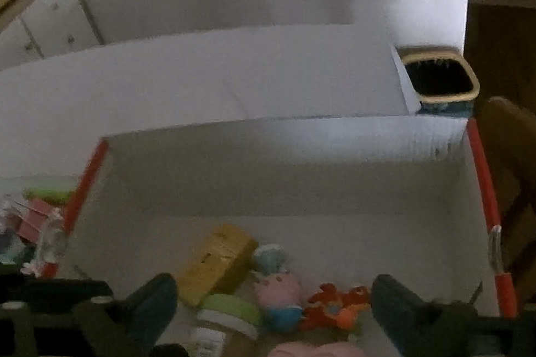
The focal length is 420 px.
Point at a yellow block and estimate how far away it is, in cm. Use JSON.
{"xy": [218, 263], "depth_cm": 29.7}
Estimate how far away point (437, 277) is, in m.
0.28
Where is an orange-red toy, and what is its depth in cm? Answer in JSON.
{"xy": [333, 305], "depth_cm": 26.4}
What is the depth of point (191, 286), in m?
0.29
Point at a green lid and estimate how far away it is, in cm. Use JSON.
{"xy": [232, 308], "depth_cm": 26.1}
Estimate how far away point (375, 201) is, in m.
0.32
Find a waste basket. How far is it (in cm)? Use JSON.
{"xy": [440, 80], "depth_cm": 109.6}
